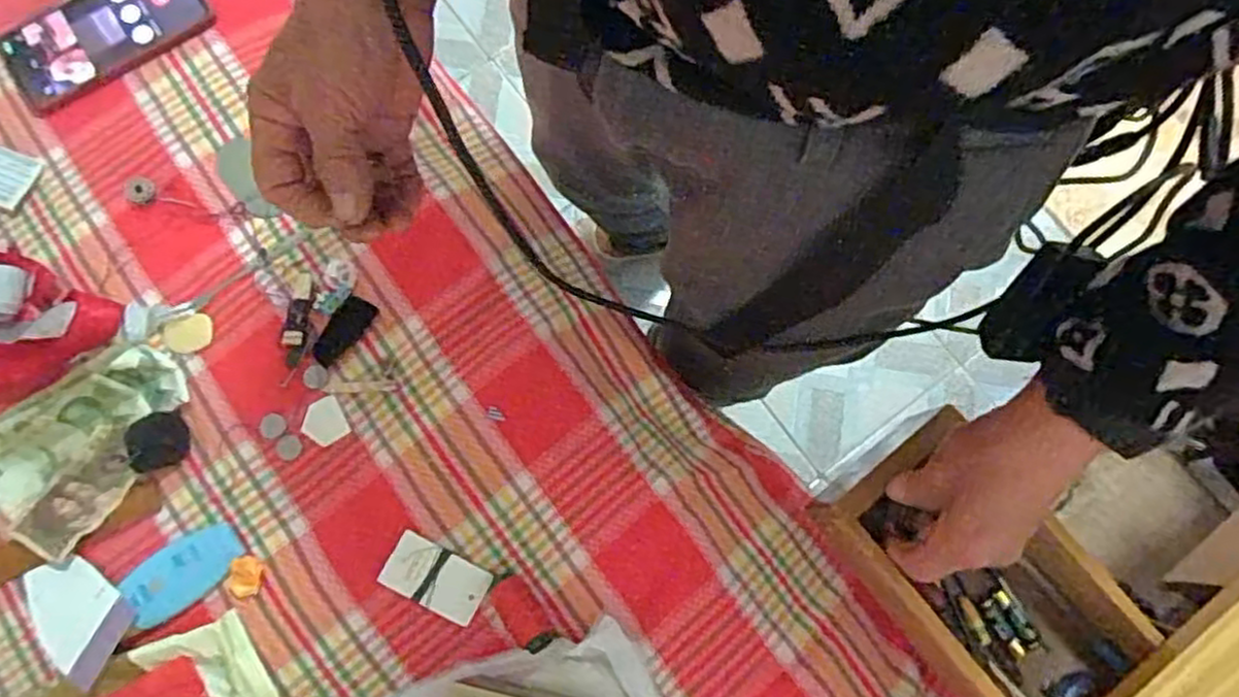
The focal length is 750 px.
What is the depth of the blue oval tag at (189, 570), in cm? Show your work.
Endpoints: (133, 627), (244, 547)
Actual span ~ 9.6 cm
Span in the image = sqrt((244 - 133)**2 + (627 - 547)**2) = 137 px
Distance = focal length * actual span / span in the image = 750 * 9.6 / 137 = 52.6 cm
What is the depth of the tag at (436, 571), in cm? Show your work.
Endpoints: (389, 554), (483, 602)
Actual span ~ 7.4 cm
Span in the image = sqrt((483 - 389)**2 + (602 - 554)**2) = 106 px
Distance = focal length * actual span / span in the image = 750 * 7.4 / 106 = 52.4 cm
